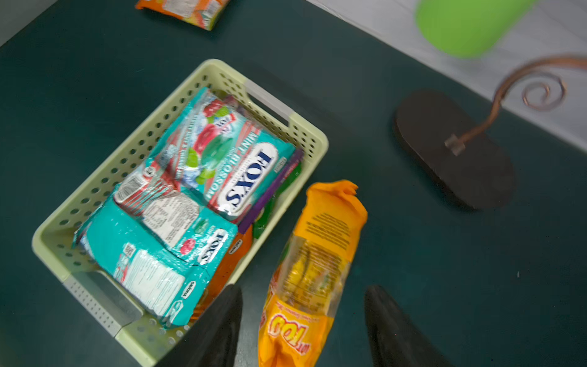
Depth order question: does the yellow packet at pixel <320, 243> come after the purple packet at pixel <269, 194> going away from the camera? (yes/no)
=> no
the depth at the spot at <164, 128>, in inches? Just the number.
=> 11.3
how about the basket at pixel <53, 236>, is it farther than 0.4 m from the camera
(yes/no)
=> no
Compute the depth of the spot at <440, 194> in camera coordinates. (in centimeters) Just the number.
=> 33.8
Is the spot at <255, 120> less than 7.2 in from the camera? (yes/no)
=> no
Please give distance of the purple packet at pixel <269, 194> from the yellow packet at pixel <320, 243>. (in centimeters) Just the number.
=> 12.6
